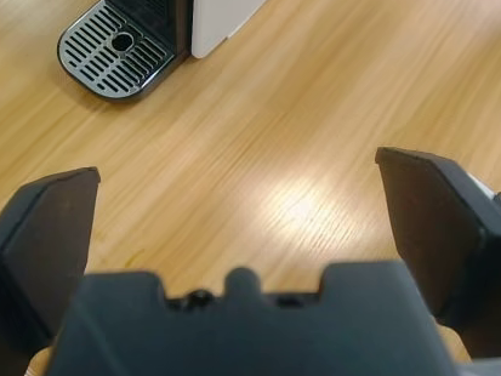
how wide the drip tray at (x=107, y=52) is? About 8.6 cm across.
